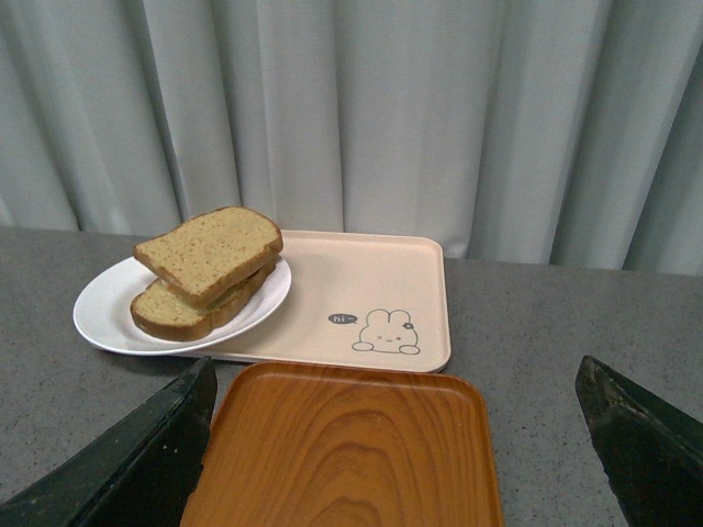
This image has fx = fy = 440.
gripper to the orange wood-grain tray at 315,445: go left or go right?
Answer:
Left.
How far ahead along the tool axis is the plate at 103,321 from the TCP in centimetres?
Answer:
28.2 centimeters.
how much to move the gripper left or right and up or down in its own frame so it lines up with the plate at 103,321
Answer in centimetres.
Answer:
Left 26.4 centimeters, down 20.0 centimeters.
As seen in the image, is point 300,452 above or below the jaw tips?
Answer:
Below.
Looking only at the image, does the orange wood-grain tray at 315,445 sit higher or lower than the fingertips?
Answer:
Lower.
